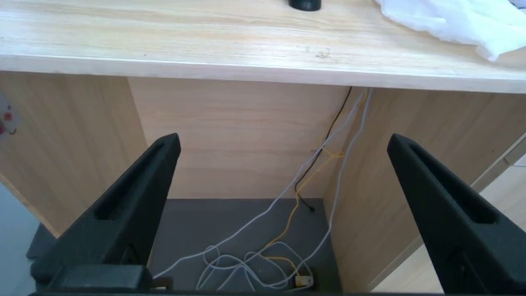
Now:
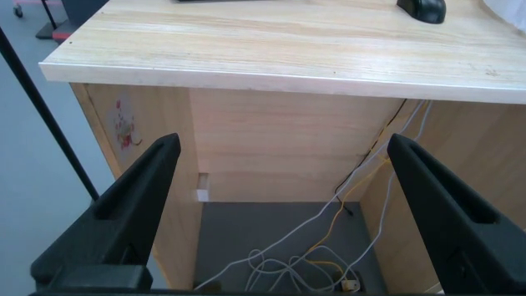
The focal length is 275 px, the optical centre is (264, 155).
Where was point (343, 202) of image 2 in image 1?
[305, 199]
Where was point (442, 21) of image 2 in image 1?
[318, 8]
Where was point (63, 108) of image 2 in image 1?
hidden
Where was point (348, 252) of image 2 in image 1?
[305, 248]
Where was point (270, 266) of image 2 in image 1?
[224, 262]
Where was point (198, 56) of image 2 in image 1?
[28, 42]
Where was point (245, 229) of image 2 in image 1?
[204, 225]
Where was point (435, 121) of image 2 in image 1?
[374, 114]
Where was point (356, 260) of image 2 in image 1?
[309, 255]
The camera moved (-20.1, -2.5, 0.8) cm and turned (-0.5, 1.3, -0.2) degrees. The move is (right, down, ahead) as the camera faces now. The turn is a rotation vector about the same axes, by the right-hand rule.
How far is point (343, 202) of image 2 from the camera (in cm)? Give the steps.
Match in image 1: (305, 199)
Lens distortion: small
Without the rotation = (305, 199) rotated by (0.5, -1.3, 0.2) degrees = (298, 197)
Parallax in x = 298 - 343 = -45 px
Pixels from centre = 298 - 264 = 34 px
Depth = (focal length * move right - pixels from centre * move ahead) / parallax = (275 * (-20.1) - 34 * 0.8) / (-45) = (-5527.5 - 27.2) / (-45) = -5554.7 / (-45) = 123.4 cm
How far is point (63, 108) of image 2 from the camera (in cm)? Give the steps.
Match in image 1: hidden, so can't triangulate
Depth ≈ 152.1 cm
